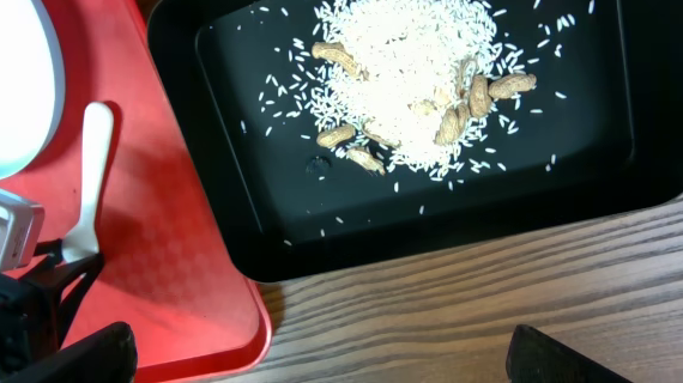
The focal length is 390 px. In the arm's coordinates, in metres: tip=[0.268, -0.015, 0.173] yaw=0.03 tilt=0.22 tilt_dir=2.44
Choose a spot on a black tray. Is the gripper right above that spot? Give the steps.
Black tray: pixel (621, 133)
Spot straight below the gripper: (366, 178)
Offset right in the picture ≈ 0.151 m
Offset up in the picture ≈ 0.034 m
Picture right, in the arm's axes = (cos(yaw), sin(yaw)) = (cos(0.03), sin(0.03)) = (1.000, 0.030)
Picture up, in the arm's axes = (-sin(yaw), cos(yaw)) = (-0.030, 1.000)
Move = offset right · picture right + offset up · picture up = 0.151 · (1.000, 0.030) + 0.034 · (-0.030, 1.000) = (0.150, 0.039) m
New position = tip + move = (0.268, -0.015) + (0.150, 0.039) = (0.418, 0.024) m
Distance to move = √(0.150² + 0.039²) = 0.155 m
Lined up (within 0.02 m)? 0.155 ≥ 0.02, so no
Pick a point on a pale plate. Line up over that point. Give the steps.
Pale plate: pixel (4, 86)
Spot straight below the gripper: (366, 178)
Offset right in the picture ≈ -0.282 m
Offset up in the picture ≈ 0.061 m
Picture right, in the arm's axes = (cos(yaw), sin(yaw)) = (cos(0.03), sin(0.03)) = (1.000, 0.030)
Picture up, in the arm's axes = (-sin(yaw), cos(yaw)) = (-0.030, 1.000)
Move = offset right · picture right + offset up · picture up = -0.282 · (1.000, 0.030) + 0.061 · (-0.030, 1.000) = (-0.284, 0.053) m
New position = tip + move = (0.268, -0.015) + (-0.284, 0.053) = (-0.016, 0.038) m
Distance to move = √((-0.284)² + 0.053²) = 0.289 m
Already lined up (within 0.02 m)? 0.289 ≥ 0.02, so no
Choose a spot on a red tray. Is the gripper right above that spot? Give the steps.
Red tray: pixel (171, 289)
Spot straight below the gripper: (366, 178)
Offset right in the picture ≈ -0.158 m
Offset up in the picture ≈ -0.102 m
Picture right, in the arm's axes = (cos(yaw), sin(yaw)) = (cos(0.03), sin(0.03)) = (1.000, 0.030)
Picture up, in the arm's axes = (-sin(yaw), cos(yaw)) = (-0.030, 1.000)
Move = offset right · picture right + offset up · picture up = -0.158 · (1.000, 0.030) + (-0.102) · (-0.030, 1.000) = (-0.155, -0.107) m
New position = tip + move = (0.268, -0.015) + (-0.155, -0.107) = (0.113, -0.122) m
Distance to move = √((-0.155)² + (-0.107)²) = 0.188 m
Lined up (within 0.02 m)? 0.188 ≥ 0.02, so no
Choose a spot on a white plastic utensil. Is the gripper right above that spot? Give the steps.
White plastic utensil: pixel (80, 241)
Spot straight below the gripper: (366, 178)
Offset right in the picture ≈ -0.234 m
Offset up in the picture ≈ -0.062 m
Picture right, in the arm's axes = (cos(yaw), sin(yaw)) = (cos(0.03), sin(0.03)) = (1.000, 0.030)
Picture up, in the arm's axes = (-sin(yaw), cos(yaw)) = (-0.030, 1.000)
Move = offset right · picture right + offset up · picture up = -0.234 · (1.000, 0.030) + (-0.062) · (-0.030, 1.000) = (-0.232, -0.069) m
New position = tip + move = (0.268, -0.015) + (-0.232, -0.069) = (0.036, -0.084) m
Distance to move = √((-0.232)² + (-0.069)²) = 0.242 m
Lined up (within 0.02 m)? 0.242 ≥ 0.02, so no
